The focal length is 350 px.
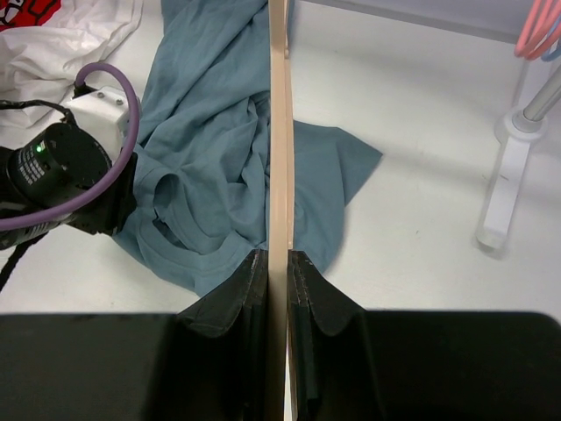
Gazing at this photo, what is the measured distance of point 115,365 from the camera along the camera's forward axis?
0.03 meters

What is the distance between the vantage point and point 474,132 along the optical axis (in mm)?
493

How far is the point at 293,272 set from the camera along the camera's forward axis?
0.11 meters

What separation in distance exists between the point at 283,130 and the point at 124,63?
1.892ft

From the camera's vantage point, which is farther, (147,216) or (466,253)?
(147,216)

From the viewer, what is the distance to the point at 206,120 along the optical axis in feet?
1.69

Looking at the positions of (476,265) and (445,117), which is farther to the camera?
(445,117)

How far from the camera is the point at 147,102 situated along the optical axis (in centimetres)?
52.7

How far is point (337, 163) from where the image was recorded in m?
0.48

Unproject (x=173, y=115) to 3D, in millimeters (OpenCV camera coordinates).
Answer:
(-160, -144, 528)

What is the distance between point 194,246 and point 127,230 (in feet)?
0.31

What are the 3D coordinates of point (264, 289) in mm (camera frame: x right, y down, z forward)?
(-4, 24, 101)

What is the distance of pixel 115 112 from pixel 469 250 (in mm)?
441

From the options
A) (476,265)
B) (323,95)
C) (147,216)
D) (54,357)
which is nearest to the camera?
(54,357)

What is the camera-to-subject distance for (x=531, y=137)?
0.46 metres

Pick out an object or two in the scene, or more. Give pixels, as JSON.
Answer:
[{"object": "hanger", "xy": [280, 132]}]

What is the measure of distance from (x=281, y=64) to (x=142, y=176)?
1.182 ft

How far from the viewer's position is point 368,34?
567 millimetres
